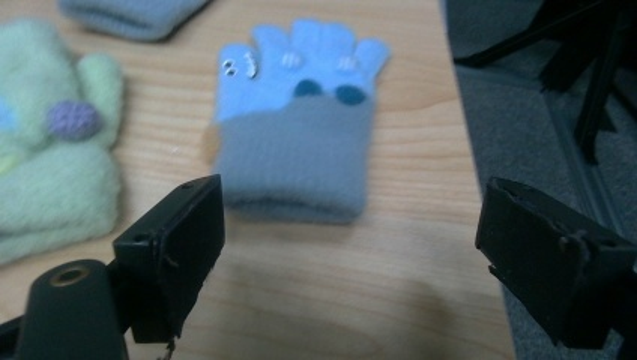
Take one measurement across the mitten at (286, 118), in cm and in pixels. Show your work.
Real size ≈ 6.6 cm
Endpoints: (217, 113), (371, 125)
Size in pixels = √((371 - 217)² + (125 - 113)²) = 154 px
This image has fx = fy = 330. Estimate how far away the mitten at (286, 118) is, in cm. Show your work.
Distance = focal length × real size / size in pixels = 330 × 6.6 / 154 = 14.1 cm
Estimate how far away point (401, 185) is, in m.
0.138
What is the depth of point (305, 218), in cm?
11.9
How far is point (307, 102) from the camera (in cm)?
14.2
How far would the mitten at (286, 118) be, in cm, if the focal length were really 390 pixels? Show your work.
Distance = focal length × real size / size in pixels = 390 × 6.6 / 154 = 16.7 cm
